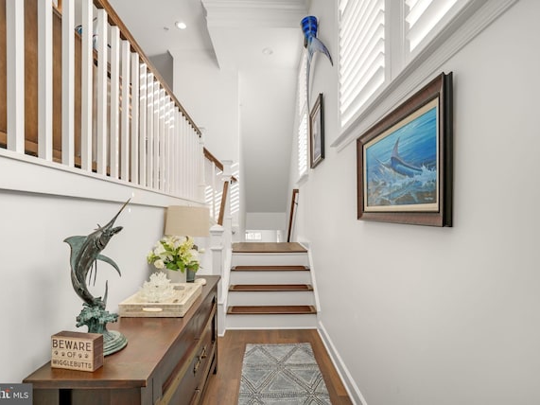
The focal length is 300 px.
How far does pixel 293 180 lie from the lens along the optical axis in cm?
582

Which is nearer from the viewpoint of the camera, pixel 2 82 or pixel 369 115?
pixel 2 82

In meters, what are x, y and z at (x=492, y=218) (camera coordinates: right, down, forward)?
(0.56, 0.04, 0.76)

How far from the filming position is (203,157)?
3676 millimetres

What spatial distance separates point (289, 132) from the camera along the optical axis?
5930 millimetres

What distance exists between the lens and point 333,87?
7.85 ft

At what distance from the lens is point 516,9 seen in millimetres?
683

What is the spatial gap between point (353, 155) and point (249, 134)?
4.30 m

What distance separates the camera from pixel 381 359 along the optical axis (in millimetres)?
1465

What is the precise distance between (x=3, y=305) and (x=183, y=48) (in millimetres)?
5029

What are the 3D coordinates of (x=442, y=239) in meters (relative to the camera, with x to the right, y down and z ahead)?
(0.56, 0.12, 0.98)

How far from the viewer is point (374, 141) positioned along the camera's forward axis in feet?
4.90

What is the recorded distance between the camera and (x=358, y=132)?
1.79 m

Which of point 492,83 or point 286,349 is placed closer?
point 492,83

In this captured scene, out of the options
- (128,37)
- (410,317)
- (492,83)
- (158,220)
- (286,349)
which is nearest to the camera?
(492,83)

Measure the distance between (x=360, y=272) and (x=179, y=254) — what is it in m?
1.11

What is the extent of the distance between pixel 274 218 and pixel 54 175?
22.5 ft

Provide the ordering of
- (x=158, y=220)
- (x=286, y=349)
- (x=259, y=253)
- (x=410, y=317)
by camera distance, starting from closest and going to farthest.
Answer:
(x=410, y=317) < (x=158, y=220) < (x=286, y=349) < (x=259, y=253)

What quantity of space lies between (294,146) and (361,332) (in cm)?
434

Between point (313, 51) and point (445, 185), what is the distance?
2.42m

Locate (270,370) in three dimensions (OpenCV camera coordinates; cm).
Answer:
(0, 127, 227)

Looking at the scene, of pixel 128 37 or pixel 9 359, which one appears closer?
pixel 9 359

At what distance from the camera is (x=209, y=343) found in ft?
6.53
